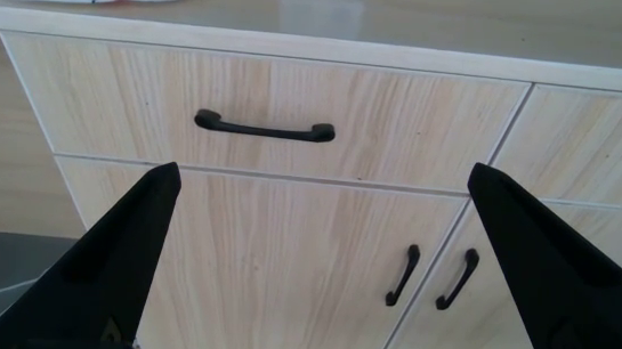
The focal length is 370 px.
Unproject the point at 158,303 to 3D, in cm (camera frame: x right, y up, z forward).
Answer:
(-24.1, -20.6, 59.0)

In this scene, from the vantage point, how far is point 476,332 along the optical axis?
2.039 feet

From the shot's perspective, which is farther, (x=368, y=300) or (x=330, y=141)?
(x=368, y=300)

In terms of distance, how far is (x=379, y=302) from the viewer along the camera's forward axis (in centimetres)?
56.9

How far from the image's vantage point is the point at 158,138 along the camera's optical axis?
38.4cm

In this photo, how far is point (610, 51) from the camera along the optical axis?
35.8 centimetres

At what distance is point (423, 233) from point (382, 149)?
0.140 m

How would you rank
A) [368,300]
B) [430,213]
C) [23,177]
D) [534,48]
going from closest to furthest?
[534,48] → [430,213] → [368,300] → [23,177]

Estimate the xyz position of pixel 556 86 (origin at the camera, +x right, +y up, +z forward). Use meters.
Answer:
(0.215, 0.077, 0.340)

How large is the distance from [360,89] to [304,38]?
0.221 ft

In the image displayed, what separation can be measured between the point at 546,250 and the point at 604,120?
353mm

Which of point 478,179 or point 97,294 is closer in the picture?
point 97,294

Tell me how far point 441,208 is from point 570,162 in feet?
0.436

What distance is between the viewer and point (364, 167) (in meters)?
0.400

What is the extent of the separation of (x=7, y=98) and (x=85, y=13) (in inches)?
32.31

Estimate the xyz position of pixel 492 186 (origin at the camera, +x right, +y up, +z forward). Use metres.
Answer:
(0.055, -0.004, 0.116)

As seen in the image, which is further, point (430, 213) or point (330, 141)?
point (430, 213)

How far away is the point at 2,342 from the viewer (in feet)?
0.207

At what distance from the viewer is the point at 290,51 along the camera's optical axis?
32.2 centimetres

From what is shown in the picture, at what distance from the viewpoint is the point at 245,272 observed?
1.726 ft

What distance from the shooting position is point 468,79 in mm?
336

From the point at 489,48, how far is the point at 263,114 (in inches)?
8.13

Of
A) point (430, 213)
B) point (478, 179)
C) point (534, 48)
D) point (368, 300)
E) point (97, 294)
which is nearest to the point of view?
point (97, 294)
